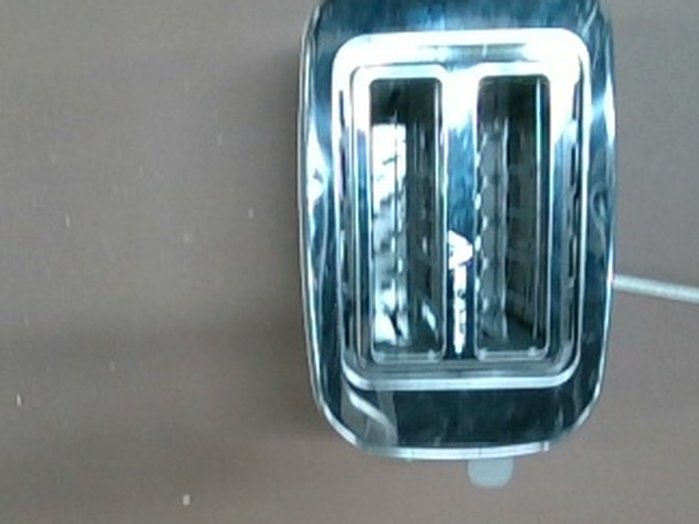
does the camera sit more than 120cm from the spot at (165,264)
No

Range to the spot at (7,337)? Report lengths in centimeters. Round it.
Approx. 59cm

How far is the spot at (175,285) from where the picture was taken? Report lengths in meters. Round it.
Approx. 0.59m

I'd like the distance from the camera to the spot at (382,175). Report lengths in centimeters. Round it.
Approx. 42cm

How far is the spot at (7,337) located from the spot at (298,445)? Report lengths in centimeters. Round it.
Approx. 23cm

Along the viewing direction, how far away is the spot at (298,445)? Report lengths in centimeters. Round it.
Approx. 61cm

